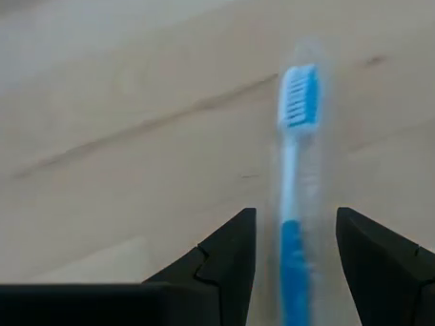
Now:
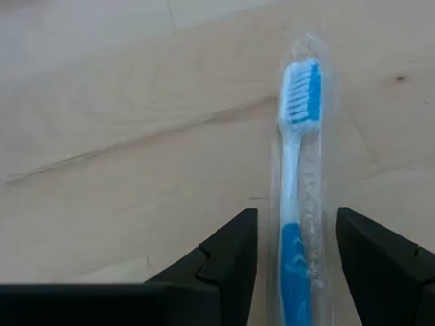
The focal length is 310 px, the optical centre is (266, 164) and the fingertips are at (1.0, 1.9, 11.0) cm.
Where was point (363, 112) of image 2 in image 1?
[345, 92]
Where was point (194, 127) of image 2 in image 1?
[189, 114]
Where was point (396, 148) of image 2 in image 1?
[374, 124]
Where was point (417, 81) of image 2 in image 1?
[392, 62]
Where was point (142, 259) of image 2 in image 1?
[139, 241]
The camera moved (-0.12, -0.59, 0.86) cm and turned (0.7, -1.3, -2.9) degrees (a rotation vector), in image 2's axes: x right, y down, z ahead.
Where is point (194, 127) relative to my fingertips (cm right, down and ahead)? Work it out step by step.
Match in image 1: (189, 114)
Lens distortion: small
Without the rotation = (189, 114) rotated by (-0.7, 1.3, 2.9) degrees = (199, 115)
Shift in y = 115 - 127 = -12 px
Pixels from centre = 115 - 164 = -49 px
Depth = (focal length * move down - pixels from centre * move ahead) / shift = (310 * (-0.59) - (-49) * 0.86) / (-12) = (-182.9 - (-42.14)) / (-12) = -140.76 / (-12) = 11.7 cm
Right of the camera = (x - centre x) * depth / focal length = (194 - 266) * 11.7 / 310 = -2.7 cm
Down from the camera = (y - centre y) * depth / focal length = (127 - 164) * 11.7 / 310 = -1.4 cm
From the fingertips = (right, down, depth) - fingertips = (-2.7, -1.4, 11.7) - (1.0, 1.9, 11.0) = (-3.7, -3.3, 0.7) cm
Is that point where the fingertips would close? no
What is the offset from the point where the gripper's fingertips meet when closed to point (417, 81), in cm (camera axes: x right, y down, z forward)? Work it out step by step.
Match in image 1: (392, 62)
Lens distortion: small
Without the rotation = (392, 62) rotated by (-0.7, 1.3, 2.9) degrees = (405, 72)
Shift in x = 405 - 417 = -12 px
Pixels from centre = 405 - 266 = 139 px
Depth = (focal length * move right - pixels from centre * move ahead) / shift = (310 * (-0.12) - 139 * 0.86) / (-12) = (-37.2 - 119.54) / (-12) = -156.74 / (-12) = 13.1 cm
Right of the camera = (x - centre x) * depth / focal length = (417 - 266) * 13.1 / 310 = 6.4 cm
Down from the camera = (y - centre y) * depth / focal length = (81 - 164) * 13.1 / 310 = -3.5 cm
From the fingertips = (right, down, depth) - fingertips = (6.4, -3.5, 13.1) - (1.0, 1.9, 11.0) = (5.4, -5.4, 2.1) cm
Is that point where the fingertips would close? no
